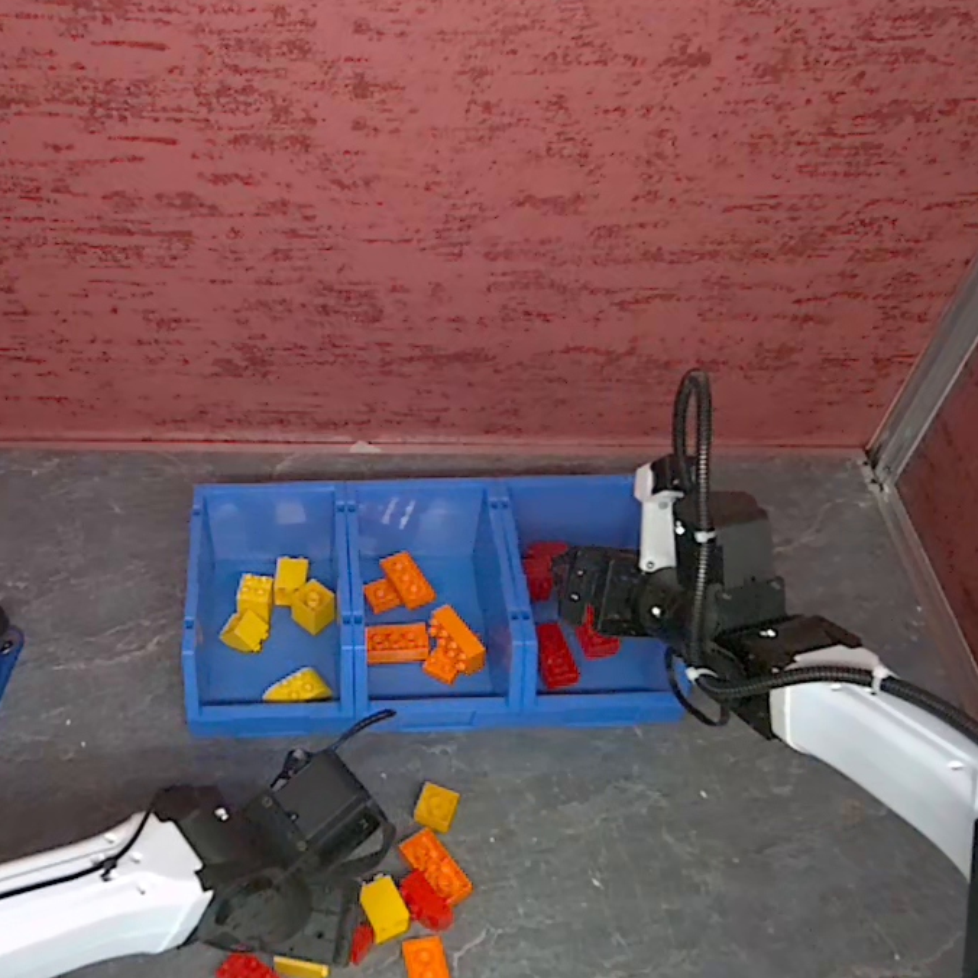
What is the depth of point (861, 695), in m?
0.60
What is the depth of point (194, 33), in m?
0.89
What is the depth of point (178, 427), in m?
1.26
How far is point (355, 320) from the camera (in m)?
1.12
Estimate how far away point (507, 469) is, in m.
1.25
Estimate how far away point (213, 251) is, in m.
1.06
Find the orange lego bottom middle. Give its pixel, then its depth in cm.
(428, 968), 85.7 cm
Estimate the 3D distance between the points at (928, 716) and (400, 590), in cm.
58.2
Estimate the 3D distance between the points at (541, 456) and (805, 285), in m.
0.33
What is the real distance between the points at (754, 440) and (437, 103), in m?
0.60
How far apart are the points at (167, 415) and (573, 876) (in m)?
0.69
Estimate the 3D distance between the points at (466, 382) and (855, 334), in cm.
42.4
